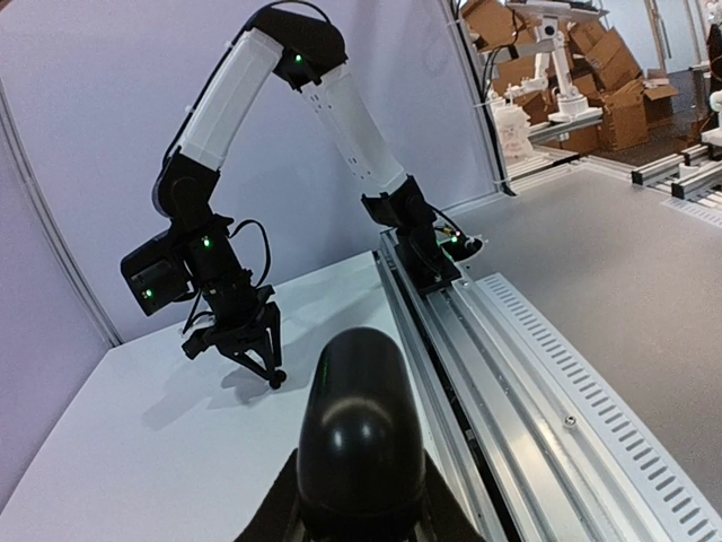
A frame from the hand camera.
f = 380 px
Roughly how far is pixel (254, 455) from the charging case @ (359, 418) in the actual scene?

Looks like 0.371 m.

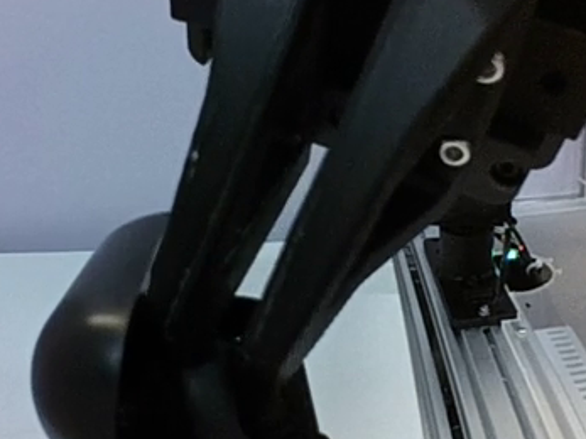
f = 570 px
Roughly how far is pixel (257, 338) from the black charging case @ (83, 382) in the actual scene?

Looks like 0.024 m.

